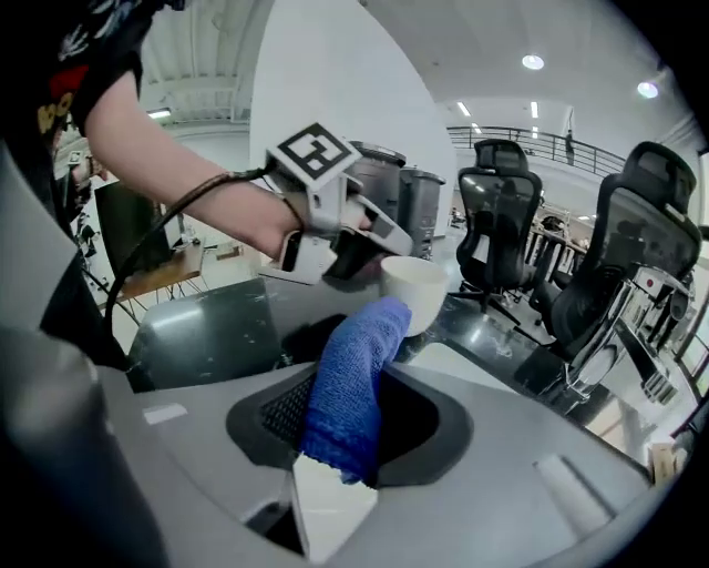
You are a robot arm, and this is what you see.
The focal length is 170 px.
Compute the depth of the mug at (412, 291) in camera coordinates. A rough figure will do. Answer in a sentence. It's roughly 168 mm from the lens.
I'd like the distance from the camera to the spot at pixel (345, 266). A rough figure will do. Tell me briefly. Estimated at 208 mm.
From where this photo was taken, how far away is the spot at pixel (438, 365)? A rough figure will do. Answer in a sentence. It's about 167 mm away.
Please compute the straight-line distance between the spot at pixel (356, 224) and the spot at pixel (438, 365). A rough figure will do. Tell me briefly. Estimated: 181 mm.
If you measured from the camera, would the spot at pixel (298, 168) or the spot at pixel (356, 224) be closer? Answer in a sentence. I'd say the spot at pixel (298, 168).
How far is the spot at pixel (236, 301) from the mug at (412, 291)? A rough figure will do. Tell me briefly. Estimated: 256 mm.
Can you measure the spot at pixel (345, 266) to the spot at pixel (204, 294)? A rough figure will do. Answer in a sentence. It comes to 256 mm.
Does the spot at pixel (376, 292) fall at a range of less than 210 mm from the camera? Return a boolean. false
